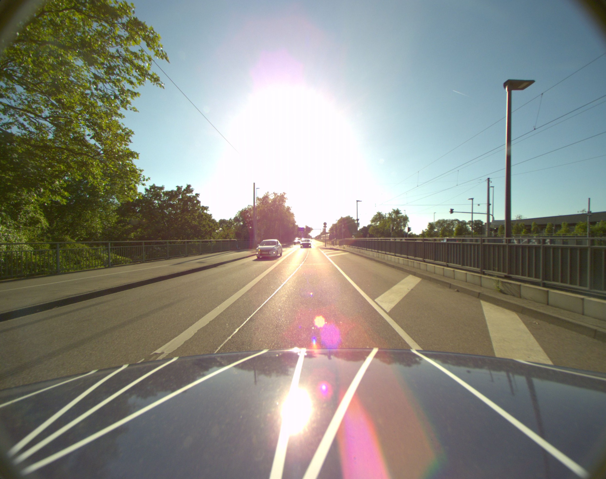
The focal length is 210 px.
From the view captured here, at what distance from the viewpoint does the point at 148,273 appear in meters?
9.90

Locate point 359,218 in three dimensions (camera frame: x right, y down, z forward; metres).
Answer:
(5.44, -2.30, 20.91)

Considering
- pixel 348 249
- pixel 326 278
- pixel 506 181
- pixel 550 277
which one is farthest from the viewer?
pixel 348 249

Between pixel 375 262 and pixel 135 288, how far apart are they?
37.5 feet

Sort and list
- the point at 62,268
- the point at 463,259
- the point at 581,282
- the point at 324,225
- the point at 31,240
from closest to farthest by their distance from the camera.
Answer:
1. the point at 581,282
2. the point at 463,259
3. the point at 62,268
4. the point at 31,240
5. the point at 324,225

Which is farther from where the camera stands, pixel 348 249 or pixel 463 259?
pixel 348 249

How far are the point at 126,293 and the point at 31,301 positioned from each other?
1950 mm

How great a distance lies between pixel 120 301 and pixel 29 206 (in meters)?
7.66

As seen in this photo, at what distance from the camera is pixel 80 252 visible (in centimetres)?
1109

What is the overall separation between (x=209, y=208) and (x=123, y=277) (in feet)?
79.3

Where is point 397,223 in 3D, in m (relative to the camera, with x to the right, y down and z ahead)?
(31.22, -6.01, 70.96)

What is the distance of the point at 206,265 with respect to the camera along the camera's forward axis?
41.0ft

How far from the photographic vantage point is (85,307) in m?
5.72

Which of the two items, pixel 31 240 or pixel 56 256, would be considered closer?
pixel 56 256

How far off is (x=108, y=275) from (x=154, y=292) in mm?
4187

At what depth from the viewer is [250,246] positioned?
33.5m

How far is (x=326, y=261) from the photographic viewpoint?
13.9 m

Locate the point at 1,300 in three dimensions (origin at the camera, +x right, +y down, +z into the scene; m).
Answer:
(-8.02, 1.56, 5.65)

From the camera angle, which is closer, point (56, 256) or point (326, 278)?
point (326, 278)

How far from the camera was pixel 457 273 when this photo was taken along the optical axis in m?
6.57

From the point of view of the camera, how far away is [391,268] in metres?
10.2

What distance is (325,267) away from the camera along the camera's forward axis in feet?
37.9

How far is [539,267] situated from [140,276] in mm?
12623
